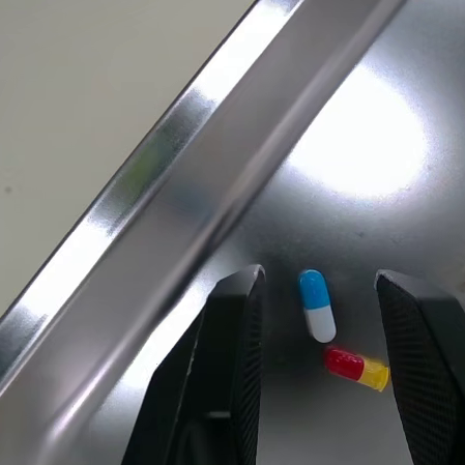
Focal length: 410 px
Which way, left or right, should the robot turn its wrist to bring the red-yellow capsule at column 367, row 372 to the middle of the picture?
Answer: right
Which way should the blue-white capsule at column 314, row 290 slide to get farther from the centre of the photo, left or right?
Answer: right
